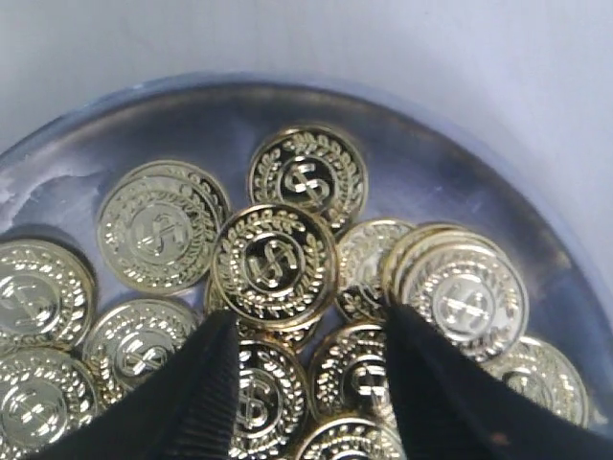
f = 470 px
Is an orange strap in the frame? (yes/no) No.
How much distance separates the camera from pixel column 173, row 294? Approximately 13.0 centimeters.
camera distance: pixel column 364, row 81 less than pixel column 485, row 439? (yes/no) No.
